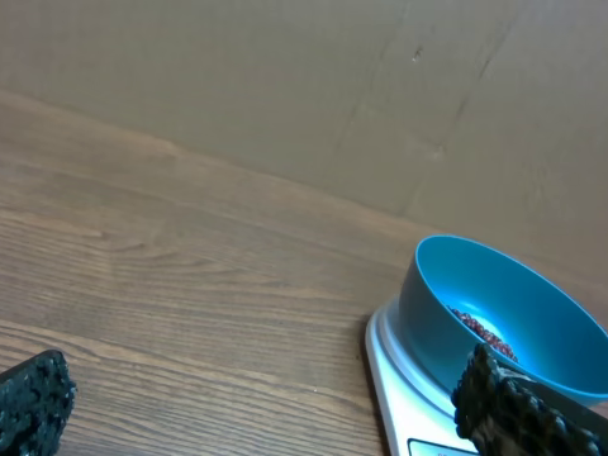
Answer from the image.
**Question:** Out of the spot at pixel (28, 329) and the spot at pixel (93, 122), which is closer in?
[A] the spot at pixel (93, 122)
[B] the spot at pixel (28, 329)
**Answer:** B

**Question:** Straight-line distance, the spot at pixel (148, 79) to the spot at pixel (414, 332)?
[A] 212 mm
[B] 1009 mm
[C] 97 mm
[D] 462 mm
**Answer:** D

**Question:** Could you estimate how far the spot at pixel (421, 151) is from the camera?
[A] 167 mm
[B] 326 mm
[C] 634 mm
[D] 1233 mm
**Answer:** C

